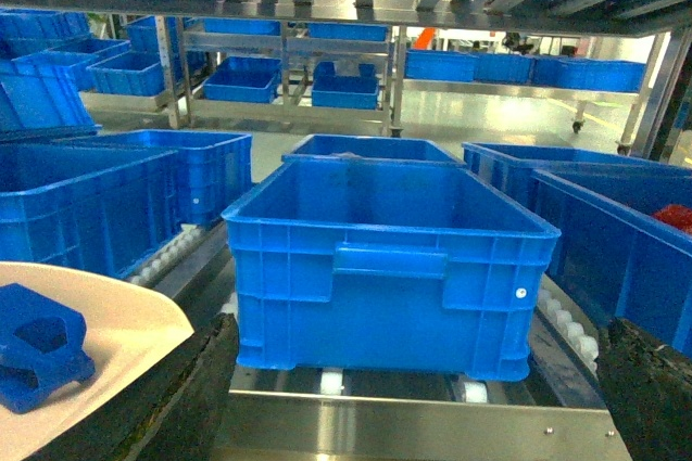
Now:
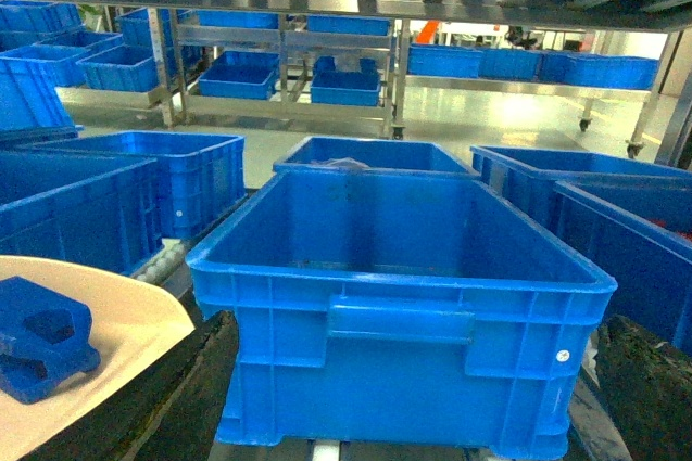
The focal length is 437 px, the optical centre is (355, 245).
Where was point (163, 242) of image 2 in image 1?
[182, 226]
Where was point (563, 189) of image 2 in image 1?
[538, 175]
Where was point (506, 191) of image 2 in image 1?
[493, 181]
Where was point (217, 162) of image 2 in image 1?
[229, 156]
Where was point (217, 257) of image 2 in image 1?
[246, 215]
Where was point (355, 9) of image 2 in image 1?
[354, 17]
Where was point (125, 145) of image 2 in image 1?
[142, 142]
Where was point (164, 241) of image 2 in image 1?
[182, 225]
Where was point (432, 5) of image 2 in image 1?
[424, 13]
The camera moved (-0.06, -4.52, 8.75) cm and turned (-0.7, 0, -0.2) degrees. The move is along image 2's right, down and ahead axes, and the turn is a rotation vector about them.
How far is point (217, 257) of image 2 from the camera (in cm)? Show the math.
Same point in image 1: (246, 215)
Lens distortion: small
With the camera's turn undone = (246, 215) rotated by (0.7, 0, 0.2) degrees = (246, 209)
Parallax in y = 209 − 257 = -48 px
Pixels from centre = 209 − 245 = -36 px
Depth = (focal length × move down − pixels from centre × move ahead) / parallax = (437 × (-4.52) − (-36) × 8.75) / (-48) = (-1975.24 − (-315)) / (-48) = -1660.24 / (-48) = 34.6 cm
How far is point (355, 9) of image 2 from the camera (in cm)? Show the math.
Same point in image 1: (354, 17)
Lens distortion: small
With the camera's turn undone = (354, 17) rotated by (0.7, 0, 0.2) degrees = (355, 10)
Parallax in y = 10 − 9 = 1 px, too small to triangulate
Depth ≈ 93.3 cm
